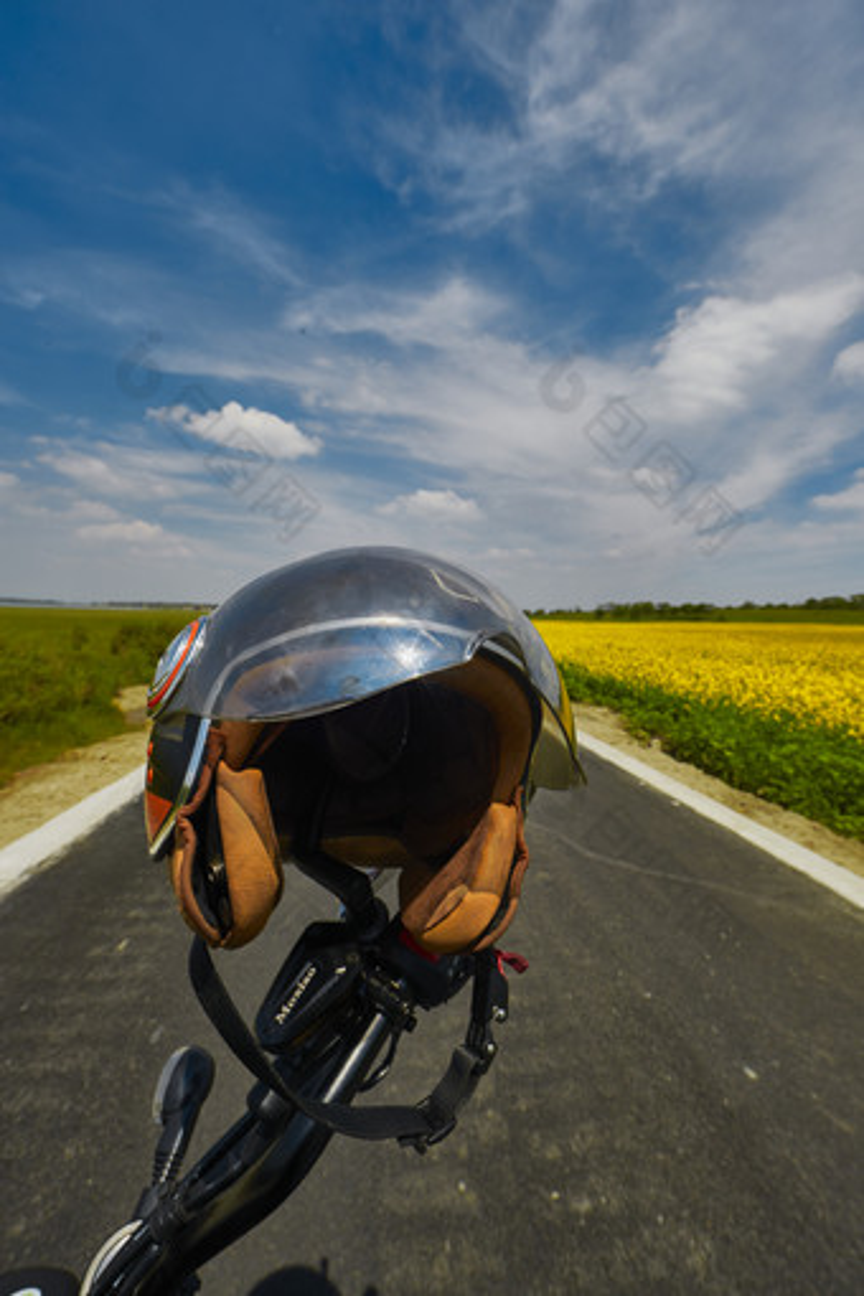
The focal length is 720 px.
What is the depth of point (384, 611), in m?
0.40
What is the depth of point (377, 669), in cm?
38.2
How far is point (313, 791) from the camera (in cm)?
53.2
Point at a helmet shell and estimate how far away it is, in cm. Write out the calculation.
Location: (346, 654)
Endpoints: (163, 695), (534, 628)
Apparent size = √((534 − 163)² + (695 − 628)²) = 377 px
True size ≈ 21.6 cm
Distance from the camera = focal length × true size / apparent size = 720 × 21.6 / 377 = 41.3 cm
